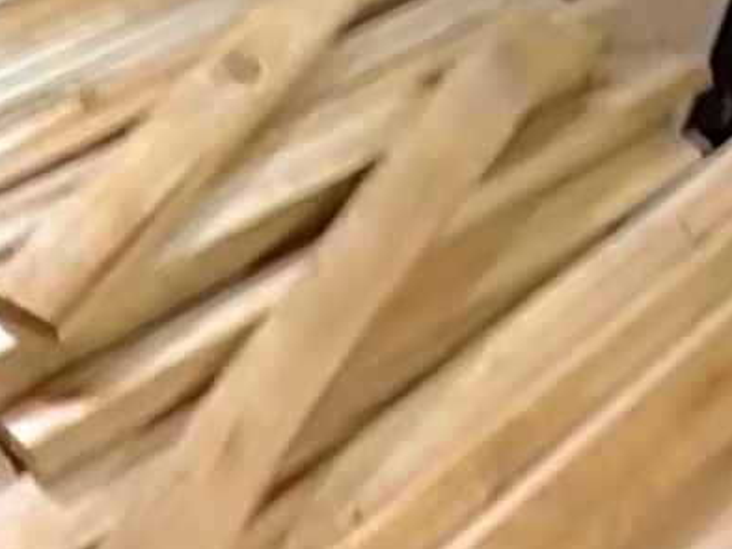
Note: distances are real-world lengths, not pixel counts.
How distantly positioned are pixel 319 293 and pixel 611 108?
10.30 inches

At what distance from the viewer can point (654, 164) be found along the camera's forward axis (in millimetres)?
811

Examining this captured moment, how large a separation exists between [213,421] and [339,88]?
0.26 metres

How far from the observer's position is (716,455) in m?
0.68

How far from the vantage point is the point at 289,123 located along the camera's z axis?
759mm

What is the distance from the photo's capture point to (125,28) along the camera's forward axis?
814 mm

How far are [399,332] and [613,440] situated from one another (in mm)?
126

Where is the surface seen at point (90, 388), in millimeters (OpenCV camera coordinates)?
(-142, 59, 647)

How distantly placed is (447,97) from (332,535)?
0.27 metres

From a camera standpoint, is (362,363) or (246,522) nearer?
(246,522)

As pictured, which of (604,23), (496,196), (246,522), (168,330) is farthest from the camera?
(604,23)

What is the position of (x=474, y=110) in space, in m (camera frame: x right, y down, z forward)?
(0.063, -0.097, 0.760)

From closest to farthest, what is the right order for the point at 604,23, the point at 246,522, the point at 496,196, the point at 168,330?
the point at 246,522, the point at 168,330, the point at 496,196, the point at 604,23

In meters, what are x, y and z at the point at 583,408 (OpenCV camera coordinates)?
(0.109, 0.067, 0.668)

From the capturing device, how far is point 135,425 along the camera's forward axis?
64.0cm

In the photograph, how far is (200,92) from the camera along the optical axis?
2.441 feet

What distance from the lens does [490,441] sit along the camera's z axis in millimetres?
651

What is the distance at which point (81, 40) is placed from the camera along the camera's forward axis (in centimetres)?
80.7

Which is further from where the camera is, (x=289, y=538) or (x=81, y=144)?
(x=81, y=144)

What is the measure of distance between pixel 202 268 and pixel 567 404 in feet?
0.68

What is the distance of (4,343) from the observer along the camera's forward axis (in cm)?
64.0

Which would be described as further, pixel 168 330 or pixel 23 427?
pixel 168 330

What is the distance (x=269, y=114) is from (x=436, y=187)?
11.9cm
